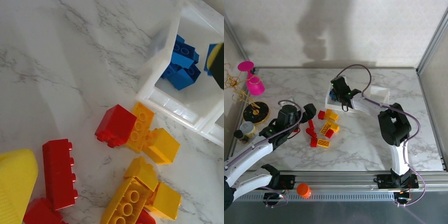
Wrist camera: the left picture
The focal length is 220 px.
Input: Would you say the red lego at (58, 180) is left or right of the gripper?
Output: left
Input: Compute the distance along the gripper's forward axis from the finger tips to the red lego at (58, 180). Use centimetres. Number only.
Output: 6.6
